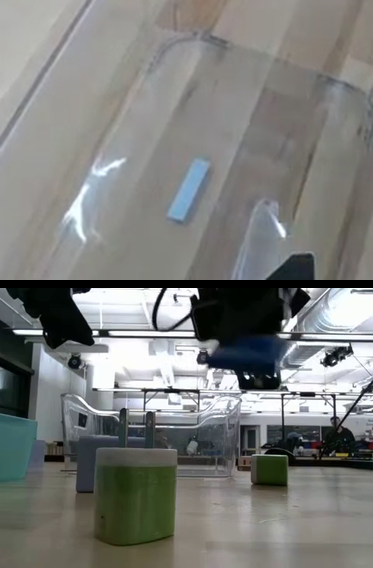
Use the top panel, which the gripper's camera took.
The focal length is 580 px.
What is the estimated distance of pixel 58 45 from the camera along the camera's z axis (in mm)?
382

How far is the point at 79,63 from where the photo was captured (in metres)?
0.375

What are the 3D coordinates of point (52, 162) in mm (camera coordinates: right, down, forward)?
(-71, 14, 339)

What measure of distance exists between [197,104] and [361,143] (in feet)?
0.341

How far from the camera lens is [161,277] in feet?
1.001

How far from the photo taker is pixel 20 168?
0.337 m

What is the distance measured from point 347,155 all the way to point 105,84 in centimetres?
15.1

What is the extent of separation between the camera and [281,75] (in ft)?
1.232

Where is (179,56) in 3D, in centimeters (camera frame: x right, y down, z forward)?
(-0.3, -5.2, 38.1)

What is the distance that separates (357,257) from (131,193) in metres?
0.131

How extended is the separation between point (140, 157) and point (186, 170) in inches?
1.06

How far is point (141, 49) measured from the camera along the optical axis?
38.3cm

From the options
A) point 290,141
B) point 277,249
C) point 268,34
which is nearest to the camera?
point 277,249

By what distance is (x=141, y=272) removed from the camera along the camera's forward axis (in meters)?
0.307

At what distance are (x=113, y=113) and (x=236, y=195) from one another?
8.7cm

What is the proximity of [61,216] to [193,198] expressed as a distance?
2.73 inches

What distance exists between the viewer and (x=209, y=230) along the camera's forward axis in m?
0.319

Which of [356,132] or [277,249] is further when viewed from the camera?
[356,132]

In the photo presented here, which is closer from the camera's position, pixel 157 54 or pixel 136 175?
pixel 136 175

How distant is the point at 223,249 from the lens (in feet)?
1.029

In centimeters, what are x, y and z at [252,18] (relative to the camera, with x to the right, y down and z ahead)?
(4.6, -8.2, 40.0)

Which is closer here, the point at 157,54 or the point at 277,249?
the point at 277,249

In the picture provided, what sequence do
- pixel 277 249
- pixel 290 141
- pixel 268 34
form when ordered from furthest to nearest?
pixel 268 34, pixel 290 141, pixel 277 249
